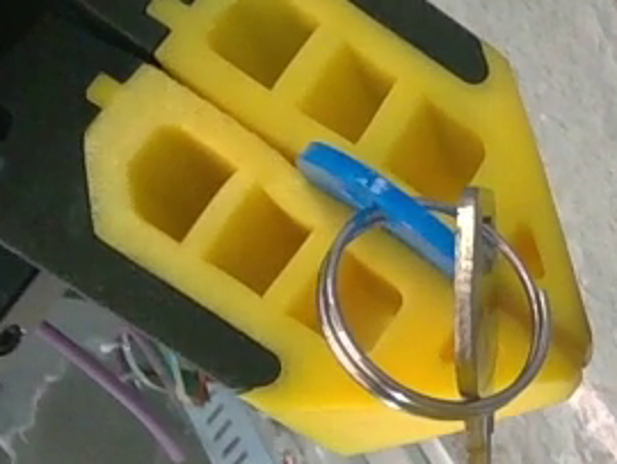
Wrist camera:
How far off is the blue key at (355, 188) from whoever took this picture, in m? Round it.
0.10
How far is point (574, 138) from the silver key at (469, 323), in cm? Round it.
31
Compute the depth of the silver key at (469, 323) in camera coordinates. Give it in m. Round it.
0.09
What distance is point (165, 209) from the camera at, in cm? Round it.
11
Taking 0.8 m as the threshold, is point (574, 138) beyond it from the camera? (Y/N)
N
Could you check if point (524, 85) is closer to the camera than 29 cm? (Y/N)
N
